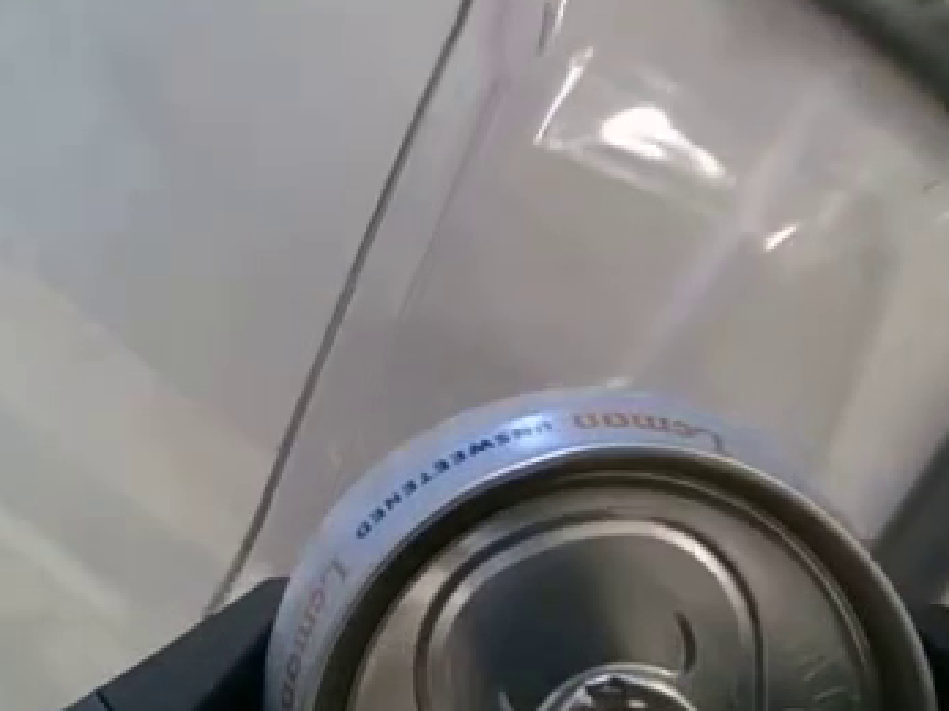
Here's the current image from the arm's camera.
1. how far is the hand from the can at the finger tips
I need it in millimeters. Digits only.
23
